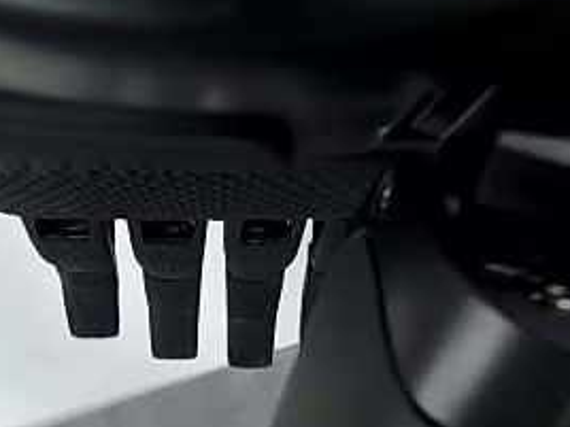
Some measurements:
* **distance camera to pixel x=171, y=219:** 93 millimeters
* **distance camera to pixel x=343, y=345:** 64 millimeters
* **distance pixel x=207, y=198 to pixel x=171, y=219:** 14 millimeters
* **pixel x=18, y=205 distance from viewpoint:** 90 millimeters
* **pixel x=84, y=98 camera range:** 58 millimeters
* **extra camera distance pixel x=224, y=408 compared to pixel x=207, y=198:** 476 millimeters
